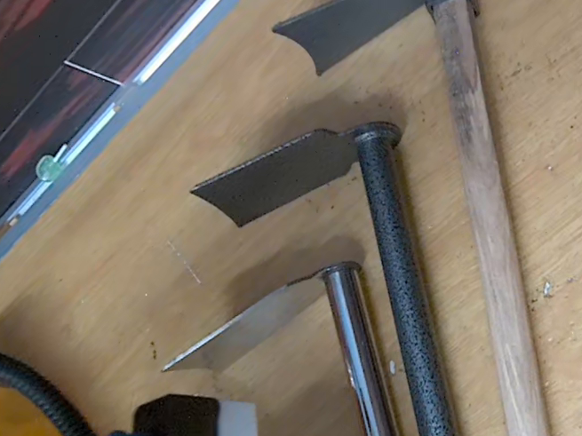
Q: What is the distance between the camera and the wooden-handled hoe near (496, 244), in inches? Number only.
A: 12.8
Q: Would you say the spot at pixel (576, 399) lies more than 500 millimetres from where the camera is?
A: No
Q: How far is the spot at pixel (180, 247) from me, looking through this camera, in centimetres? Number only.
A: 50.6
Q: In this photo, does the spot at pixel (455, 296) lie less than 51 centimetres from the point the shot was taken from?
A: Yes
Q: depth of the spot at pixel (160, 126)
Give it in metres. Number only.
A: 0.549
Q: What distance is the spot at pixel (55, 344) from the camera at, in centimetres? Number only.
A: 57.4
